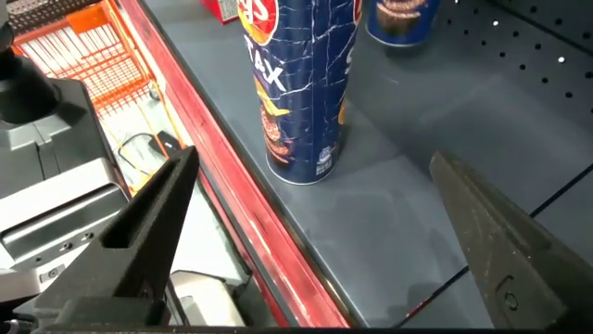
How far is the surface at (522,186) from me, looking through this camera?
About 26.8 cm
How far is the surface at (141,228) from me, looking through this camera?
About 8.3 cm
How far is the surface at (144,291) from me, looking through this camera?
About 7.7 cm
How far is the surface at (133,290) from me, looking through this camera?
About 7.1 cm
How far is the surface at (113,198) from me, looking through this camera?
About 41.0 cm
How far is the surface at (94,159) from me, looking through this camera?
About 42.8 cm
